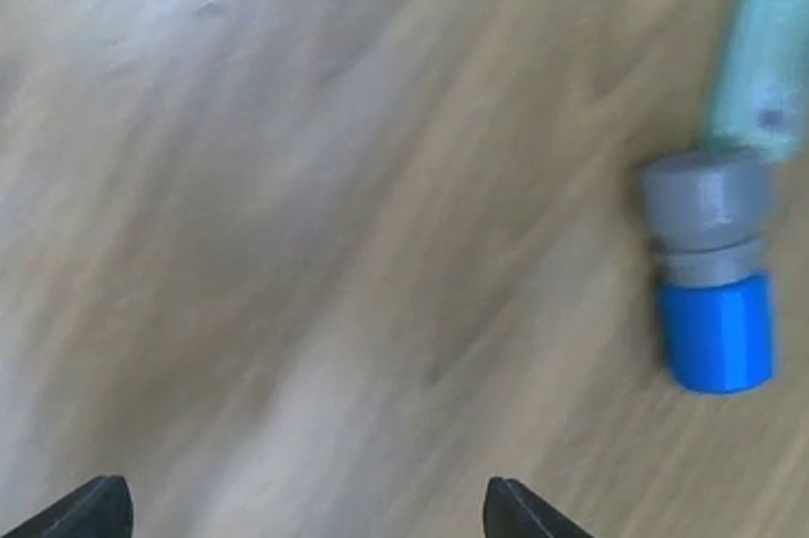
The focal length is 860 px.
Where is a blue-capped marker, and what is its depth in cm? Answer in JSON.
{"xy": [709, 202], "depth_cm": 21.8}
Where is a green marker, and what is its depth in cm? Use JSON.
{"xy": [766, 82], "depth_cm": 23.3}
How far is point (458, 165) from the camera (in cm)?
22.9
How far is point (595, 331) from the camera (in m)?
0.249
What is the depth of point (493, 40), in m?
0.224
